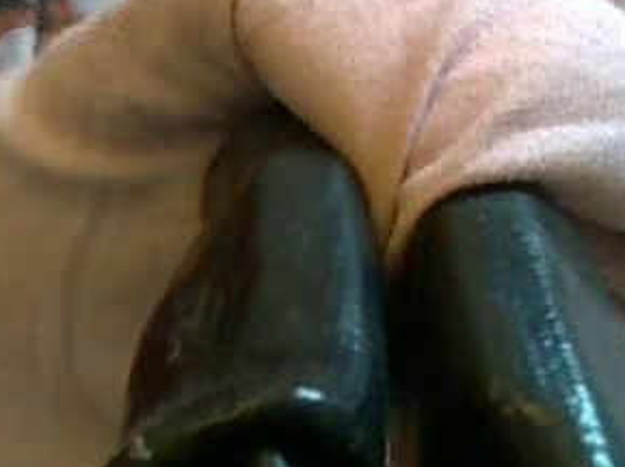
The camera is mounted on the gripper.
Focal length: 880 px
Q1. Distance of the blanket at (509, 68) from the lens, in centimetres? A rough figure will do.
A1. About 7 centimetres.

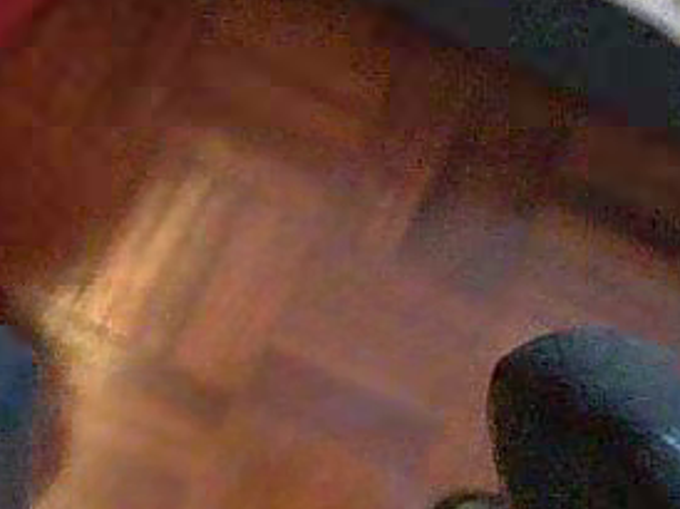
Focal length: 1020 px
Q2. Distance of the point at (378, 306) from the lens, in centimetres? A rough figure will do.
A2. About 66 centimetres.

